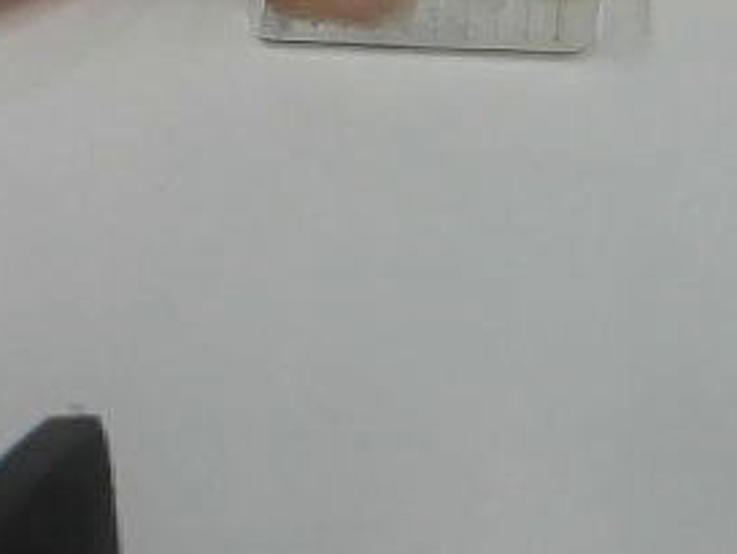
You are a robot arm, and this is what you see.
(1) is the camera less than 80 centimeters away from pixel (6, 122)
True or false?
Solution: true
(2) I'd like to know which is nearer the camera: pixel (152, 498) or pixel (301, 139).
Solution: pixel (152, 498)
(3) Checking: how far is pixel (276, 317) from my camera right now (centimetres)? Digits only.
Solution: 41.3
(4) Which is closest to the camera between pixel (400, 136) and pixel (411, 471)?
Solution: pixel (411, 471)
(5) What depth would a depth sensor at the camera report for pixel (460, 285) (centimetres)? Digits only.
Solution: 41.5
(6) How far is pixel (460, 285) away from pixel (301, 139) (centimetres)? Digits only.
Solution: 8.0
